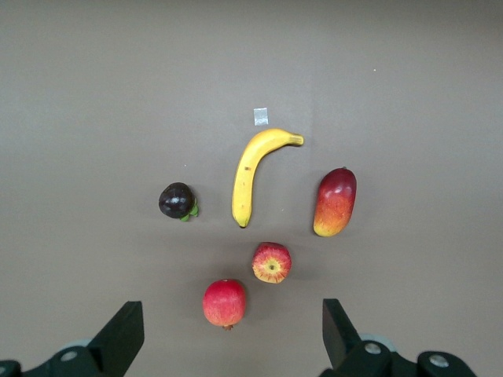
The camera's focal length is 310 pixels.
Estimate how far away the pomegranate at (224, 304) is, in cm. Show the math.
True span: about 7.7 cm
Opposite edges: (224, 280), (224, 327)
Span in pixels = 327 - 280 = 47 px
Depth = focal length * true span / span in pixels = 310 * 7.7 / 47 = 50.8 cm
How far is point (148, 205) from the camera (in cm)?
56.6
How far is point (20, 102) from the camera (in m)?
0.559
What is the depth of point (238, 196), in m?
0.525
